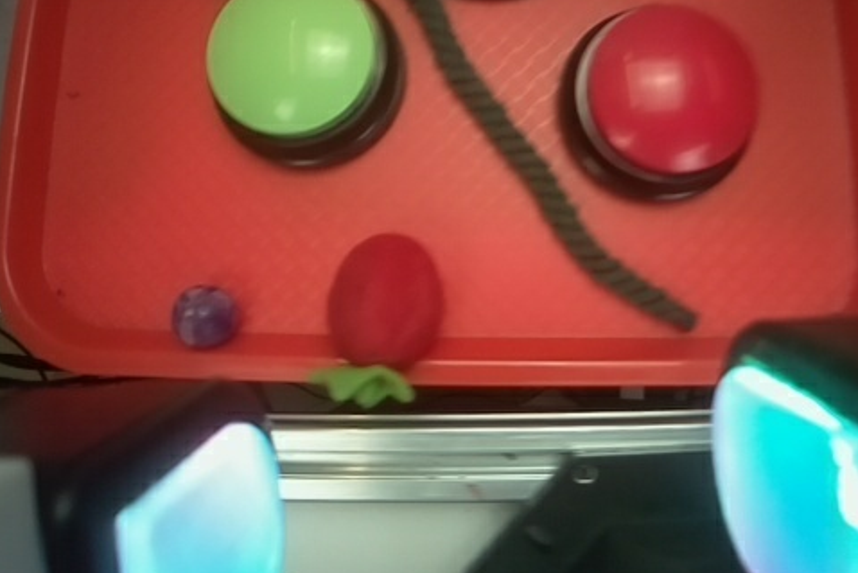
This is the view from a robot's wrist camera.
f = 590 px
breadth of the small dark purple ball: 2.6cm
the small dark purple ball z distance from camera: 23.3cm
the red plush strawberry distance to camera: 22.3cm
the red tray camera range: 26.0cm
